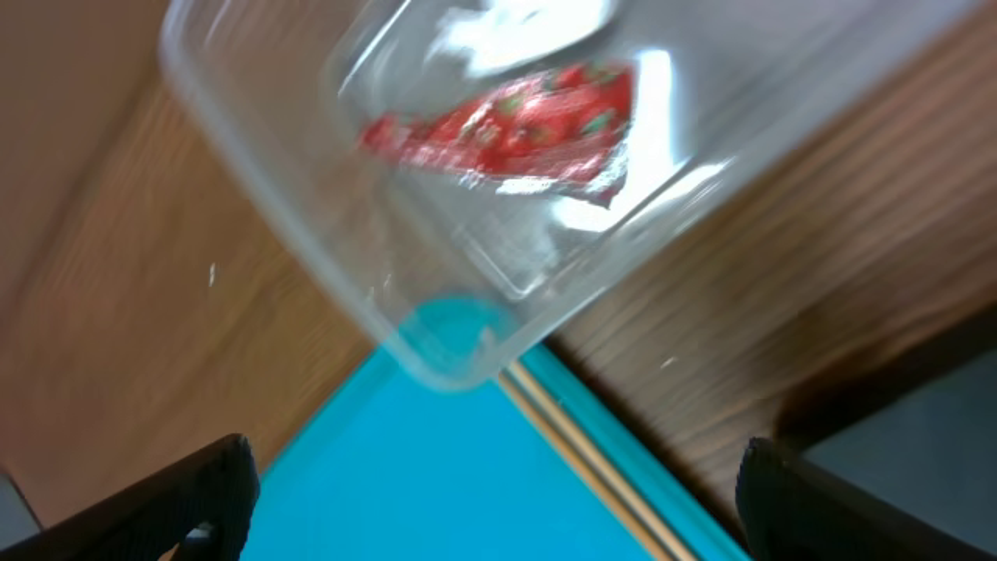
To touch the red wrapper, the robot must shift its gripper 2.1 cm right, 3.6 cm up and 17.1 cm forward.
